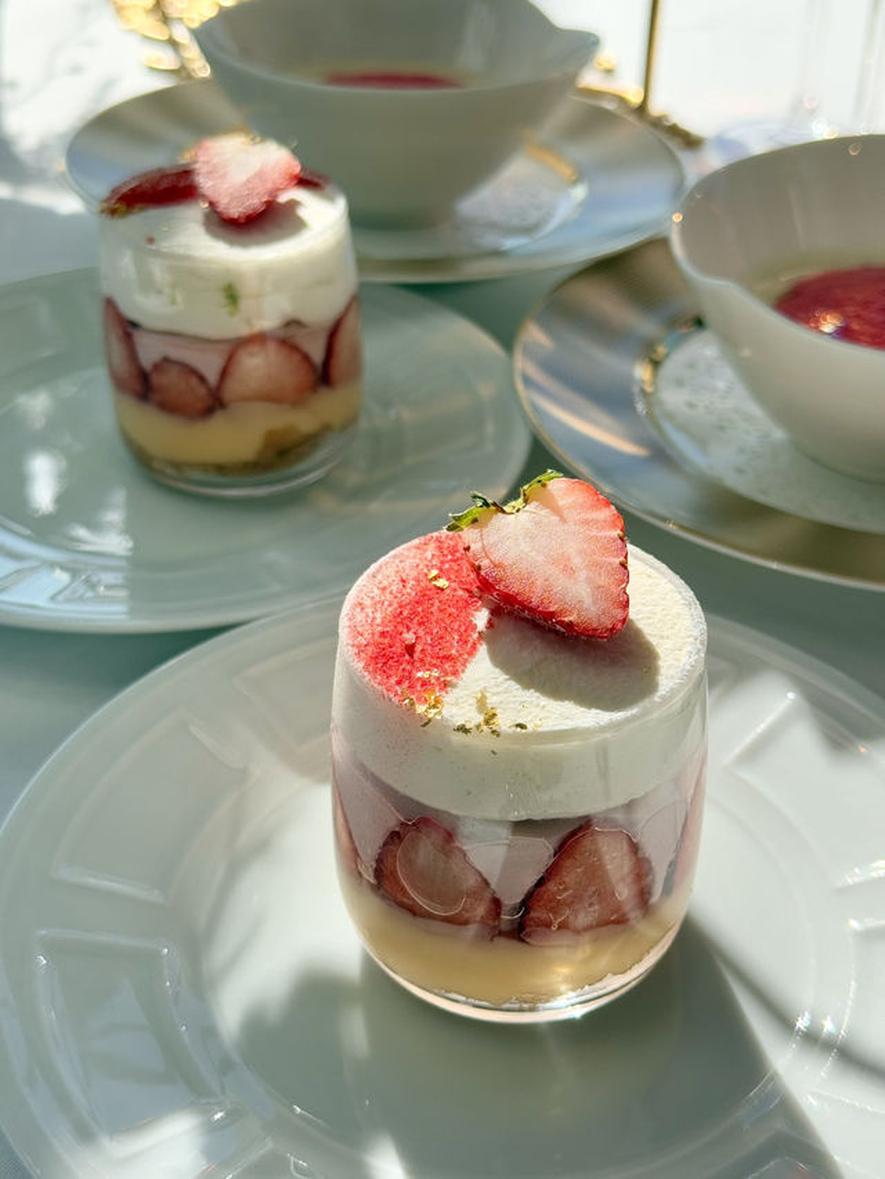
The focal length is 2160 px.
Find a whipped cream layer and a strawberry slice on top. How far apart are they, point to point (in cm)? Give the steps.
Whipped cream layer: at (516, 690), depth: about 41.5 cm
Strawberry slice on top: at (552, 556), depth: about 42.6 cm
Gap across the image: about 2.7 cm
Depth gap = 42.6 - 41.5 = 1.1 cm
Distance = sqrt(gap across the image^2 + depth gap^2) = sqrt(2.7^2 + 1.1^2) = 2.9 cm
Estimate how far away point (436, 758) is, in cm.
41.0
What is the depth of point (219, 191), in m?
0.584
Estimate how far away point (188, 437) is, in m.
0.605
